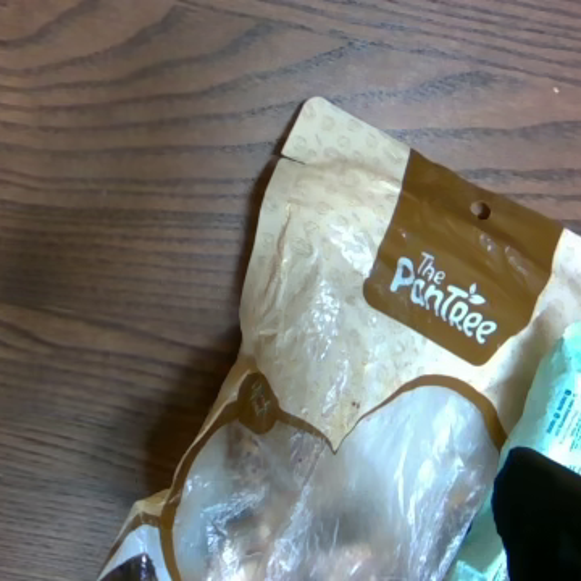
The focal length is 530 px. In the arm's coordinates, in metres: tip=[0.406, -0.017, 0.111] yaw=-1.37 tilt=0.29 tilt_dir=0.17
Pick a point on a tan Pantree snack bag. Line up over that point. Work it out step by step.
Tan Pantree snack bag: pixel (418, 284)
Where the gripper would land: (210, 328)
Gap right in the picture ≈ 0.072 m
Gap up in the picture ≈ 0.022 m
Picture right, in the arm's axes = (cos(yaw), sin(yaw)) = (cos(-1.37), sin(-1.37)) = (0.199, -0.980)
Picture up, in the arm's axes = (-sin(yaw), cos(yaw)) = (0.980, 0.199)
Move = gap right × picture right + gap up × picture up = 0.072 × (0.199, -0.980) + 0.022 × (0.980, 0.199) = (0.036, -0.066) m
New position = tip + move = (0.406, -0.017) + (0.036, -0.066) = (0.442, -0.083) m
Length of the move = √(0.036² + (-0.066)²) = 0.075 m
Lined up to begin with (within 0.02 m)? 0.075 ≥ 0.02, so no
